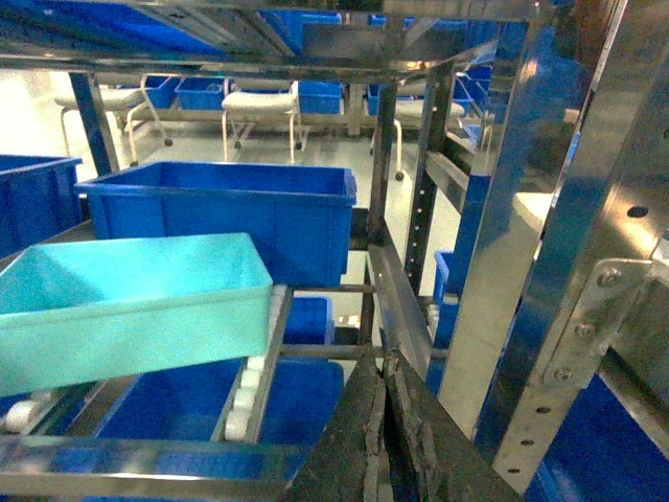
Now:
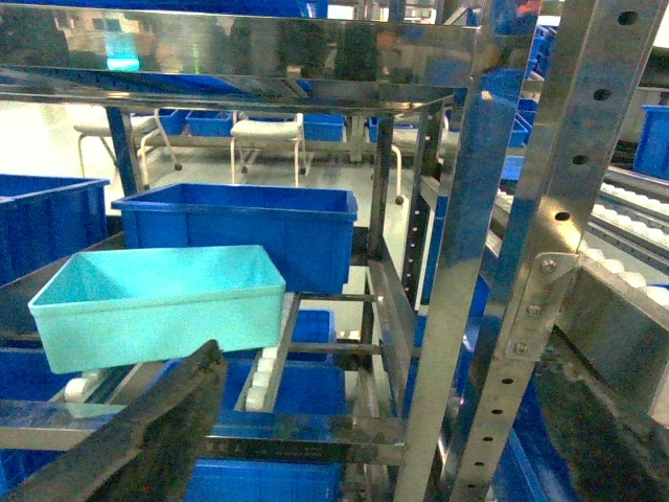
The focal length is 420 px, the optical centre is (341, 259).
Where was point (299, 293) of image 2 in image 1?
[292, 286]
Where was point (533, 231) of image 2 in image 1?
[595, 231]
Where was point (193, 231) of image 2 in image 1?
[171, 218]
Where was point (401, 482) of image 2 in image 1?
out of view
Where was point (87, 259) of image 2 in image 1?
[43, 254]
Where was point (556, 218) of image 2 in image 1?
[628, 214]
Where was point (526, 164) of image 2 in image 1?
[587, 139]
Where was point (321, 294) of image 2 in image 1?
[316, 286]
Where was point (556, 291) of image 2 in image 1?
[617, 307]
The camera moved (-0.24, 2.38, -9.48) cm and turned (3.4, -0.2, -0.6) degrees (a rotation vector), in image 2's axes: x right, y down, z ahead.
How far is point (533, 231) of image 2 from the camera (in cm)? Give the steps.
Match in image 1: (595, 231)
Lens distortion: small
Corrected for the turn = (595, 231) rotated by (-3.4, 0.2, 0.6) degrees = (597, 259)
Disparity in x = 597 − 533 = 64 px
Pixels from centre = 597 − 341 = 256 px
Depth = (focal length × move right − pixels from centre × move ahead) ÷ disparity = (420 × (-0.24) − 256 × (-9.48)) ÷ 64 = (-100.8 − (-2426.88)) ÷ 64 = 2326.08 ÷ 64 = 36.3 cm
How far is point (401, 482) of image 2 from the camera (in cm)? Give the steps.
Match in image 1: out of view, so can't triangulate
Estimated depth ≈ 50.3 cm
